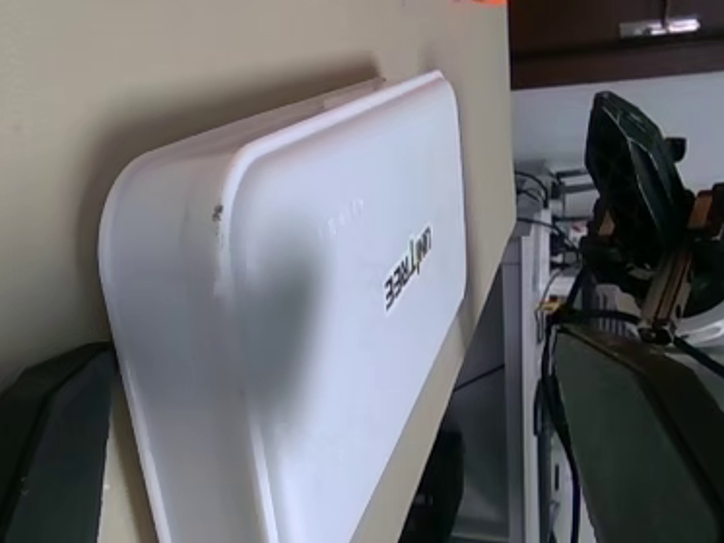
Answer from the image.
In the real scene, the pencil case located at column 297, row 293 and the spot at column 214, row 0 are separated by 76mm, point to point.
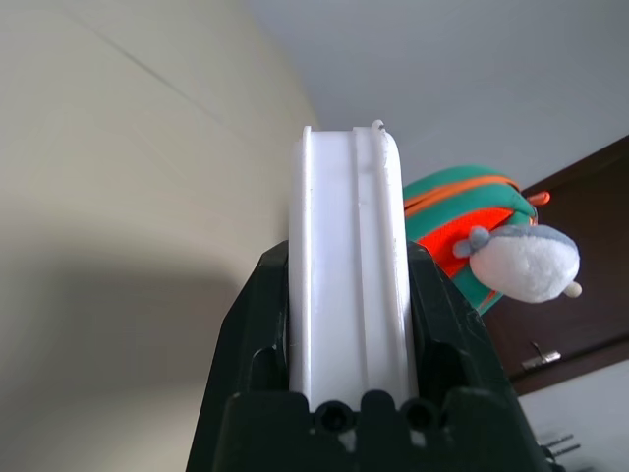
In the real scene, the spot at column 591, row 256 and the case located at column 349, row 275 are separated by 2311mm, point to point.
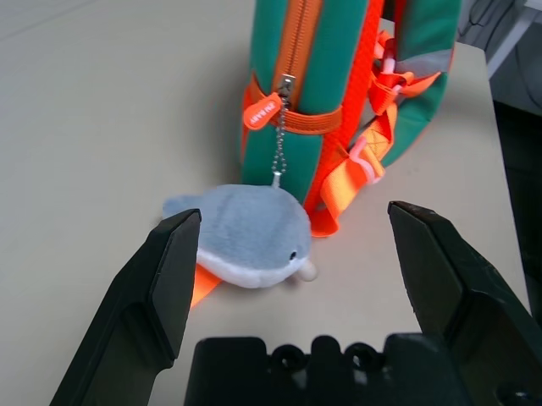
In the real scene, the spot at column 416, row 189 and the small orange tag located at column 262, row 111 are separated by 202mm, point to point.
